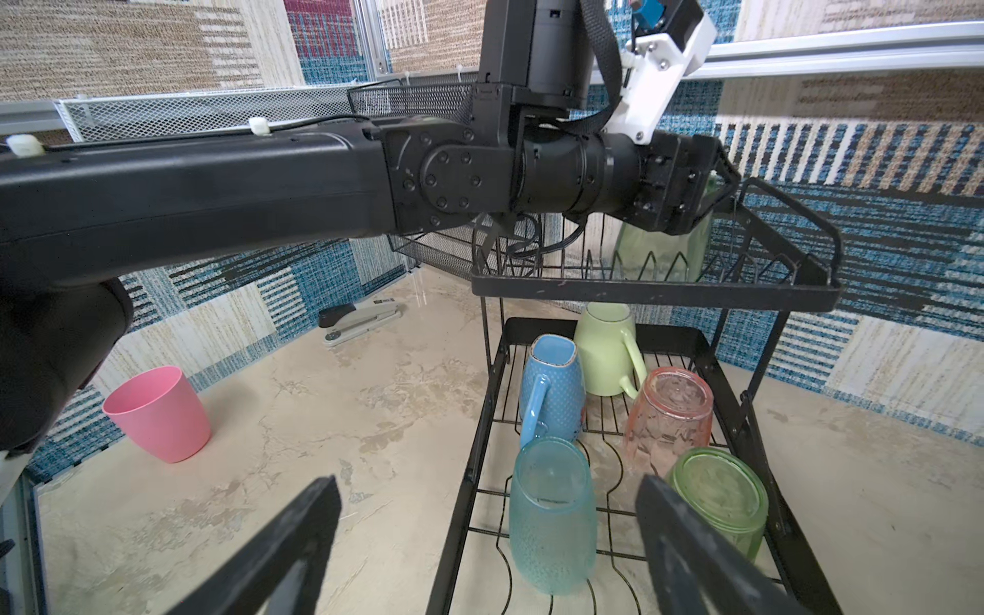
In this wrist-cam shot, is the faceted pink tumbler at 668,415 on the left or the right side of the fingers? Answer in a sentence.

In the photo, the faceted pink tumbler at 668,415 is found to the right of the gripper.

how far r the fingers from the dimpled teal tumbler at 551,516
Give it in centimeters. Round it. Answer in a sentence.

Measured from the fingertips, the dimpled teal tumbler at 551,516 is 19 cm away.

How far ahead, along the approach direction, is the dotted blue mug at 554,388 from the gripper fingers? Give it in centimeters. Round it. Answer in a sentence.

Looking down the gripper's axis, the fingertips are behind the dotted blue mug at 554,388 by 24 cm.

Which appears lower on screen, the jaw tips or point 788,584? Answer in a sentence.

Point 788,584 is lower in the image.

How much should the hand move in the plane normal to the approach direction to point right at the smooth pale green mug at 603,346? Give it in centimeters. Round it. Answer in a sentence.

The in-plane displacement from the gripper axis to the smooth pale green mug at 603,346 amounts to 15 cm to the right and 15 cm down.

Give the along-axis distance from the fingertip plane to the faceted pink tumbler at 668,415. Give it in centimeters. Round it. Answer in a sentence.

For the fingertips to be even with the faceted pink tumbler at 668,415, the arm must advance 20 cm.

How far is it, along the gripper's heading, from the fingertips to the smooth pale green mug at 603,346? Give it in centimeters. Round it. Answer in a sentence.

The axial distance from the jaws to the smooth pale green mug at 603,346 is 31 cm.

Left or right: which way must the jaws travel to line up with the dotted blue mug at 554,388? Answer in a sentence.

The lateral correction needed for the dotted blue mug at 554,388 is to the right.

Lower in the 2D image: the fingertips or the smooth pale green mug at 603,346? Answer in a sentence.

The fingertips are lower in the 2D image.

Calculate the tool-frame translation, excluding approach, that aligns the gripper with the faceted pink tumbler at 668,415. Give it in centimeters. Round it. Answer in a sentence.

The alignment correction needed for the faceted pink tumbler at 668,415 in the gripper's frame is 18 cm to the right and 15 cm down.

